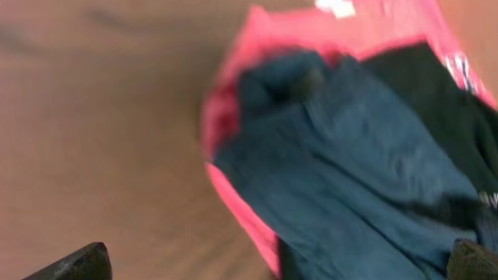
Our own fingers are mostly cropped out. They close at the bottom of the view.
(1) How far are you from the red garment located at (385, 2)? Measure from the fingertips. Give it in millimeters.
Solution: 402 millimeters.
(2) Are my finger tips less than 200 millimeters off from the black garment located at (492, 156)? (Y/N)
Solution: N.
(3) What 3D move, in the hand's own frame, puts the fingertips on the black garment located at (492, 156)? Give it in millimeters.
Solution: Right: 231 millimeters, down: 94 millimeters and forward: 260 millimeters.
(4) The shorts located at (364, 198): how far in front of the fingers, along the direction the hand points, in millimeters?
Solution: 170 millimeters.
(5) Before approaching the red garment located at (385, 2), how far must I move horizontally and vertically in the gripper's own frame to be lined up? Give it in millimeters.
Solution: Right: 130 millimeters and up: 55 millimeters.
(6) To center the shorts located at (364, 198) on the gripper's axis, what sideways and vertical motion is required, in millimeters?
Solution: Right: 72 millimeters and down: 89 millimeters.
